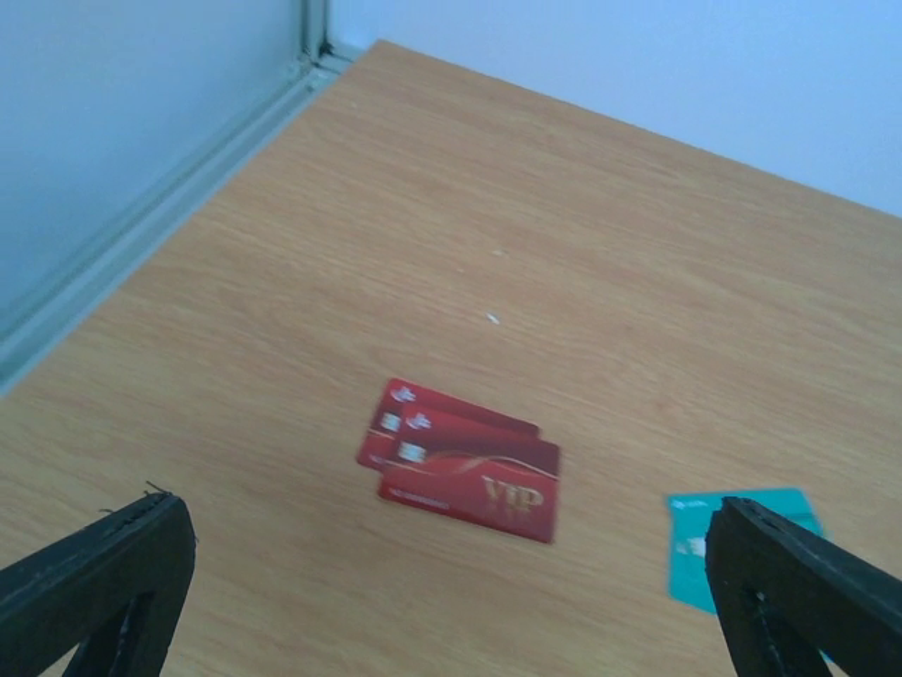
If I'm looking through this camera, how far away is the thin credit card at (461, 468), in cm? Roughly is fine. ~27 cm
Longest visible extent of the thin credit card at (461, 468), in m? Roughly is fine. ~0.08 m
